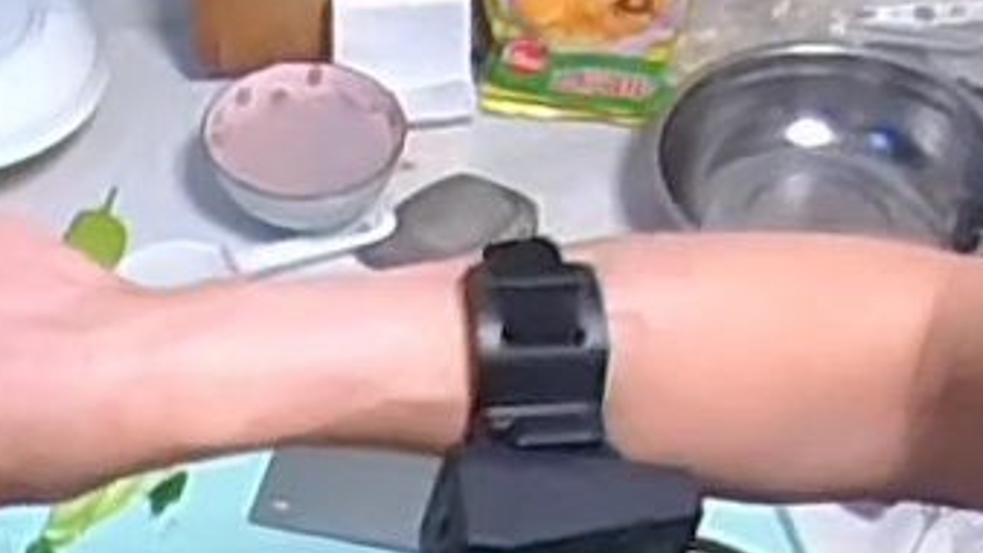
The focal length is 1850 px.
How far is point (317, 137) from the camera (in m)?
1.001
